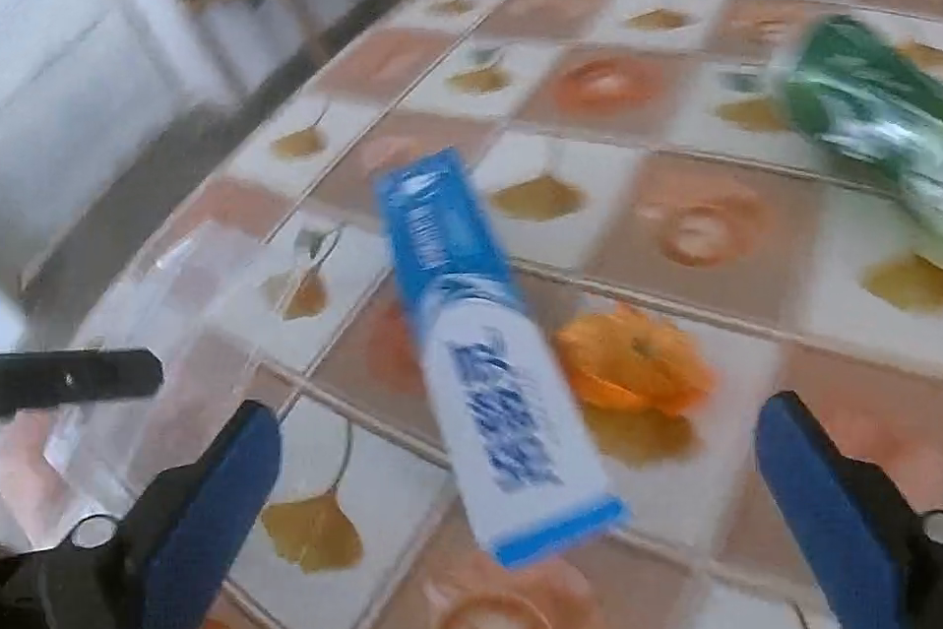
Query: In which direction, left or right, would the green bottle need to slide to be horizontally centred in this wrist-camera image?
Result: left
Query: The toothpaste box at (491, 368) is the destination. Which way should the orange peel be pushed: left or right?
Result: left
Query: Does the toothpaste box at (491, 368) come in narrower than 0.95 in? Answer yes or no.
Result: no
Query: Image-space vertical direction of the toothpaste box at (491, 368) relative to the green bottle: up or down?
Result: down
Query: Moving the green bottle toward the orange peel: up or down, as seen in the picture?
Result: down
